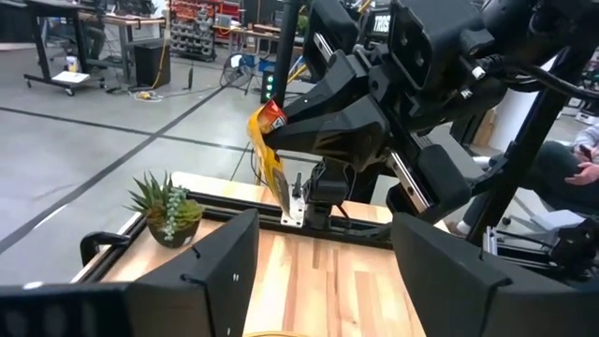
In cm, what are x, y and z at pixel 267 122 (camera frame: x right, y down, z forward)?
(-2.2, -3.1, 19.0)

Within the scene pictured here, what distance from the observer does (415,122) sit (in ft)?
0.693

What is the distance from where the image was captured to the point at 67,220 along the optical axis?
70.68 inches

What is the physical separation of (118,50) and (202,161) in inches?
106.81

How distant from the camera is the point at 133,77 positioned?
4055 millimetres

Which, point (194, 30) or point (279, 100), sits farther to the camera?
point (194, 30)

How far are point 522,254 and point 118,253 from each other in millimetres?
892

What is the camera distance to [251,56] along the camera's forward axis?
5146mm

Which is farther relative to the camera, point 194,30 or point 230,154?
point 194,30

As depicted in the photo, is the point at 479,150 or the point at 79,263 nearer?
the point at 79,263

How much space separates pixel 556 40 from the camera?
0.178 meters

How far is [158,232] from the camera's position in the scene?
567mm

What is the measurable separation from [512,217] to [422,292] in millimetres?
2931

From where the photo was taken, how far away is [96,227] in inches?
70.27

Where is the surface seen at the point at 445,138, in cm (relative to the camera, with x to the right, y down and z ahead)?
(60.3, -13.9, 126.5)

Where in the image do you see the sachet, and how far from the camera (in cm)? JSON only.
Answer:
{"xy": [270, 154], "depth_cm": 18.2}

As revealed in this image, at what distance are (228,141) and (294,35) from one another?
232.8 centimetres

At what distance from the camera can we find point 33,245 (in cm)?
159.1
